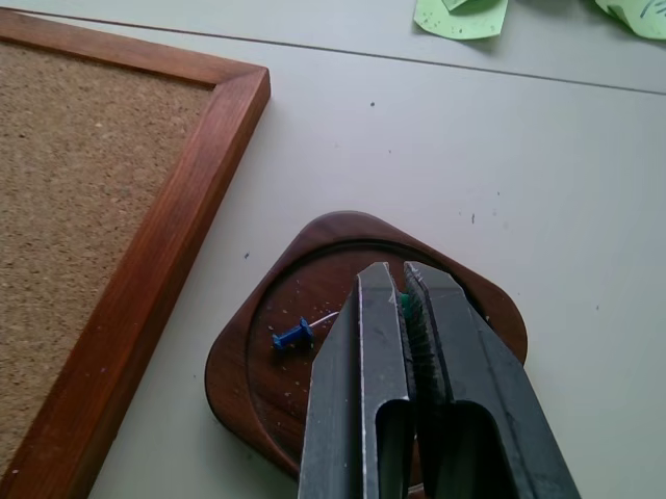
The distance from the camera to the surface at (x=88, y=62) comes out to 0.189 metres.
From the look of it, the green pushpin @ (x=405, y=299) is 0.084 metres from the camera.
The tray @ (x=266, y=365) and the surface at (x=85, y=49) are 0.171 metres apart.
The distance from the camera to the tray @ (x=266, y=365) comes out to 0.129 metres.
Of the surface at (x=276, y=243) and the surface at (x=85, y=49), the more remote from the camera is the surface at (x=85, y=49).
The image puts the surface at (x=261, y=88) at a depth of 0.188 metres.
